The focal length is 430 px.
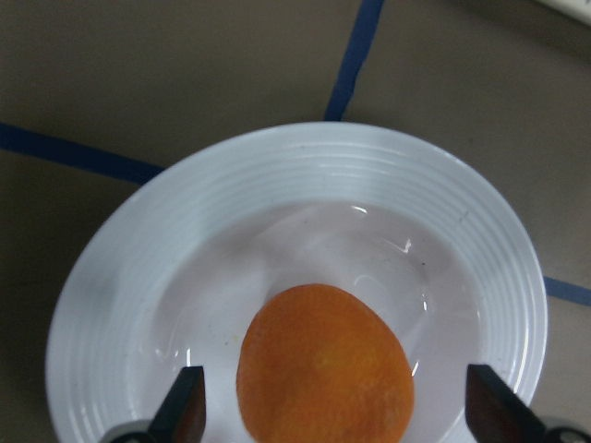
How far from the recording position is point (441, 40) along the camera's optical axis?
0.621 ft

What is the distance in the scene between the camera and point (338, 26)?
0.590 feet

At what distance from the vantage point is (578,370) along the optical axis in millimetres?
262

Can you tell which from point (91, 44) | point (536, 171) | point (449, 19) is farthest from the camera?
point (536, 171)

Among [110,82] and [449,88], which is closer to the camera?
[110,82]

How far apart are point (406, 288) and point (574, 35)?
143 millimetres

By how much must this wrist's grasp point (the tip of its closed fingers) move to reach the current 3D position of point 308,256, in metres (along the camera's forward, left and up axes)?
(0.033, 0.007, 0.043)

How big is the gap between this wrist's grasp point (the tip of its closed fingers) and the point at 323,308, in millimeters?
25

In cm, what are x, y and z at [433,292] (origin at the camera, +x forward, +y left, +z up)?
(20.9, -6.6, -3.4)

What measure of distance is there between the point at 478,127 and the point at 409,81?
42 mm

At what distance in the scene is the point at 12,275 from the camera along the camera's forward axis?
0.185 m

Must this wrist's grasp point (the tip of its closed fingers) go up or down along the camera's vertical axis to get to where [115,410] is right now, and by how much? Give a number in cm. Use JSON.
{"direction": "down", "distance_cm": 2.2}

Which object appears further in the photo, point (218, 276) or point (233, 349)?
point (233, 349)

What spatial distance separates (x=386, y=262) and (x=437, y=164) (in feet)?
0.177

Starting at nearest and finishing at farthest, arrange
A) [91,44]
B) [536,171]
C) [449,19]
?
[91,44]
[449,19]
[536,171]

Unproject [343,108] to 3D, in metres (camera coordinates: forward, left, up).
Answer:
(0.190, -0.020, 0.051)

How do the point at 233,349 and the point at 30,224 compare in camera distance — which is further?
the point at 233,349

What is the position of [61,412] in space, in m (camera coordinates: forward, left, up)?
(0.172, 0.095, -0.076)

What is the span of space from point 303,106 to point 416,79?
5.3 centimetres

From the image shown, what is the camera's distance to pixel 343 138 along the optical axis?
0.160 metres

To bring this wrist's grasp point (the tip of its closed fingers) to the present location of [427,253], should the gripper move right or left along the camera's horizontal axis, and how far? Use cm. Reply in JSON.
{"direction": "right", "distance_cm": 4.6}

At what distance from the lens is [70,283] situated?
6.16 inches

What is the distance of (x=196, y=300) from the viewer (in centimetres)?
18.6

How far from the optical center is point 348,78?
187mm

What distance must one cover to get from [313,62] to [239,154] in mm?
59

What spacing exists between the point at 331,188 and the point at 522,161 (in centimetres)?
11.0

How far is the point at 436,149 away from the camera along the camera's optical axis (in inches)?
6.60
